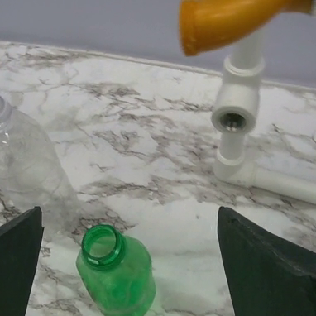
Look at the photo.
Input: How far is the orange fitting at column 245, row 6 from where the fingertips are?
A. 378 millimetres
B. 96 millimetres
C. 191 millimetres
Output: B.
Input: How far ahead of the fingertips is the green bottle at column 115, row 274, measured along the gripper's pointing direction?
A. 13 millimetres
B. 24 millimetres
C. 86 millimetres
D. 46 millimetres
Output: A.
